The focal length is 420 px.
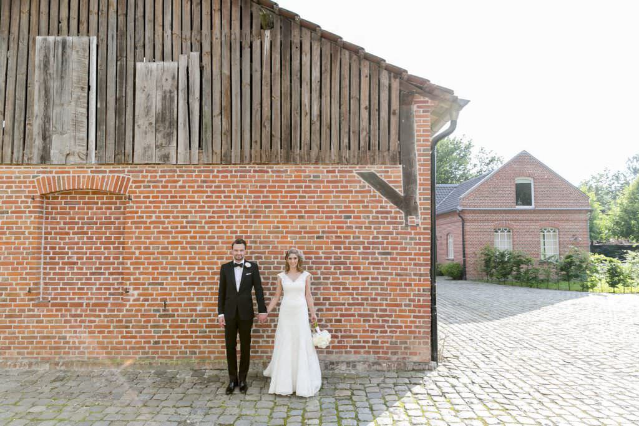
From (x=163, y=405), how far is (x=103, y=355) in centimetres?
190

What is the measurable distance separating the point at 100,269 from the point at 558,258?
22.3 m

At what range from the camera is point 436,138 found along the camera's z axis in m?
6.60

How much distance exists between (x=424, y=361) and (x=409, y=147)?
312cm

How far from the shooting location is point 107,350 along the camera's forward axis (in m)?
6.07

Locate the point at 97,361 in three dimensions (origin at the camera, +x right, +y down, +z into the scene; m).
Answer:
(-3.22, 2.16, 6.05)

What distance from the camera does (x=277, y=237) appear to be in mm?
6152

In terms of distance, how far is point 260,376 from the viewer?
5.82m

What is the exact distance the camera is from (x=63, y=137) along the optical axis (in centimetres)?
624

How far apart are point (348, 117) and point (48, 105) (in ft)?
14.8

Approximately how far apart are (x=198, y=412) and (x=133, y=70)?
16.1ft

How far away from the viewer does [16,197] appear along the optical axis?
6.17 m

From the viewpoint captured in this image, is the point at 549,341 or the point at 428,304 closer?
the point at 428,304

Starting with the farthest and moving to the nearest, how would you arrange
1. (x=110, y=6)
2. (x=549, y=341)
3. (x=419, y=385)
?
(x=549, y=341), (x=110, y=6), (x=419, y=385)

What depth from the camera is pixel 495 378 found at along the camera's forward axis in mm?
5691

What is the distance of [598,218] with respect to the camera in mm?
35906

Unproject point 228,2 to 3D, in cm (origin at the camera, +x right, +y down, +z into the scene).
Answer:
(-139, -321, 637)

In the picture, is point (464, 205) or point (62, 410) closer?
point (62, 410)

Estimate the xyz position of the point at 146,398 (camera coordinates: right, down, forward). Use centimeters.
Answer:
(-205, 220, 496)

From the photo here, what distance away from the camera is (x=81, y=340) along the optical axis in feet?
20.0

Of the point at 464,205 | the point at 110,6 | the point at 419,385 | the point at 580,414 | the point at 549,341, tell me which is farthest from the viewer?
the point at 464,205

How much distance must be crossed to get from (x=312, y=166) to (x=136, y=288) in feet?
10.3

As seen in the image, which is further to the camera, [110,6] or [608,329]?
[608,329]
